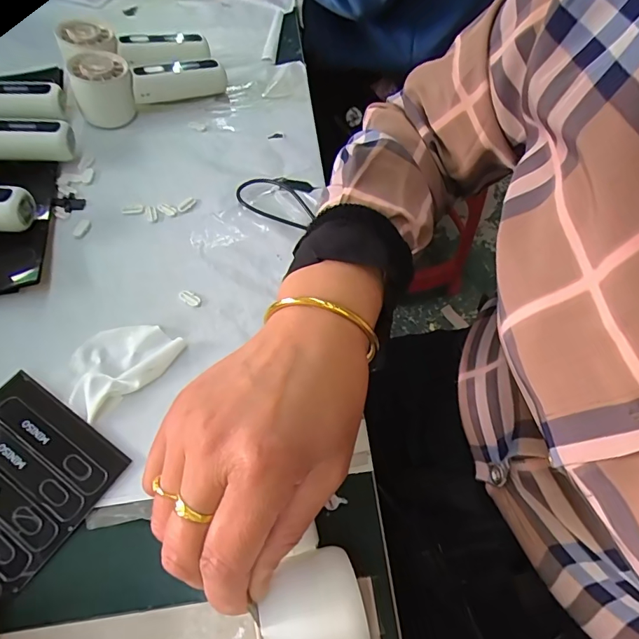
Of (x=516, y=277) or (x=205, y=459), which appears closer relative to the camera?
(x=205, y=459)

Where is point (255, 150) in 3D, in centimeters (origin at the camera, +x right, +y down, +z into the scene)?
(-6.7, -17.7, 47.1)

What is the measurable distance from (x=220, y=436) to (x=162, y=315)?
205 millimetres

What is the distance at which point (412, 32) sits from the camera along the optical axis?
648 mm

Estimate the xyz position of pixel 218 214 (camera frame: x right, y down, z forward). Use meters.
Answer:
(-0.094, -0.098, 0.422)

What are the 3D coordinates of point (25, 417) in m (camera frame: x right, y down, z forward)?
(-0.198, 0.066, 0.303)

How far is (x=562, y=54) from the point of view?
0.662ft

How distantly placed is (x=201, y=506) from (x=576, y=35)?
0.840 ft

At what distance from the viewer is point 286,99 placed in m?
0.518

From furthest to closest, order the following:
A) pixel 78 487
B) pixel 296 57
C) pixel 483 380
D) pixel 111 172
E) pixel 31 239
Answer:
pixel 296 57, pixel 111 172, pixel 31 239, pixel 483 380, pixel 78 487

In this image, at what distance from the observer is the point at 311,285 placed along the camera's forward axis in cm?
23.8

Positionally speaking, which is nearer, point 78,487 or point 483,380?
point 78,487

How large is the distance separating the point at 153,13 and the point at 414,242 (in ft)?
2.007

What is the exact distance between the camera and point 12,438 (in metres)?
0.297

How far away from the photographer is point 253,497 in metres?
0.174

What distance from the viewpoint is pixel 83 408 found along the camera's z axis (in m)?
0.313

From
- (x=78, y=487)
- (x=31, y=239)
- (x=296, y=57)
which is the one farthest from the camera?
(x=296, y=57)

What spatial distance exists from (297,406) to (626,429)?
0.133 metres

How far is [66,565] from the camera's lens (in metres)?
0.267

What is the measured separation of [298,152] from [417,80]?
0.189m

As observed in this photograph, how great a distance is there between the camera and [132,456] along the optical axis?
0.985ft

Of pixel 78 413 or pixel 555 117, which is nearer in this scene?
pixel 555 117

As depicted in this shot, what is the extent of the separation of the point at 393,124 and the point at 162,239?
0.221 m
